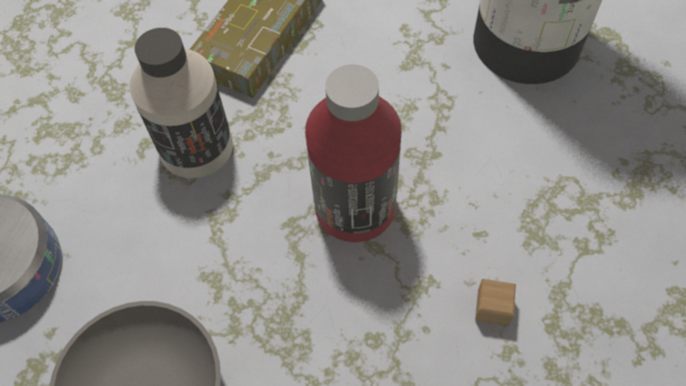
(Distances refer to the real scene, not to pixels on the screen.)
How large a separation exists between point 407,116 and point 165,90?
0.192m

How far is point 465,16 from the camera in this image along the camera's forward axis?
61.5 cm

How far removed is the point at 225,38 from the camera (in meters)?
0.577

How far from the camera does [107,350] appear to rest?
0.473 m

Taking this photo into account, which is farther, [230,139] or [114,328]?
[230,139]

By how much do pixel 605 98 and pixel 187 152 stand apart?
1.063 ft

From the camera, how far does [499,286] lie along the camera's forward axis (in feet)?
1.554

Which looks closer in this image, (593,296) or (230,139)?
(593,296)

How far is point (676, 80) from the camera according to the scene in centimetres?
57.7

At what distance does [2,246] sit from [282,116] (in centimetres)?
22.1

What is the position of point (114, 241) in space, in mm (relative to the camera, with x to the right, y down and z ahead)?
(-164, 35, 521)

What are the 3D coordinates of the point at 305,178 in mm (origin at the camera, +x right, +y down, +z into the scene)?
(-28, -11, 543)

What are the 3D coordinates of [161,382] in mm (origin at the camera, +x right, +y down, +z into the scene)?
(-117, 122, 468)

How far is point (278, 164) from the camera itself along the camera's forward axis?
54.9 cm

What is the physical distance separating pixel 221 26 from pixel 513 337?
1.072ft

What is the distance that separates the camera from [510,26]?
1.749 ft

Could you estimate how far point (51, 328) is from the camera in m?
0.491

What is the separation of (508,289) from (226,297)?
19.0cm

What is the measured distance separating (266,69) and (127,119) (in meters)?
0.117

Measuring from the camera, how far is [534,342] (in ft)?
1.567
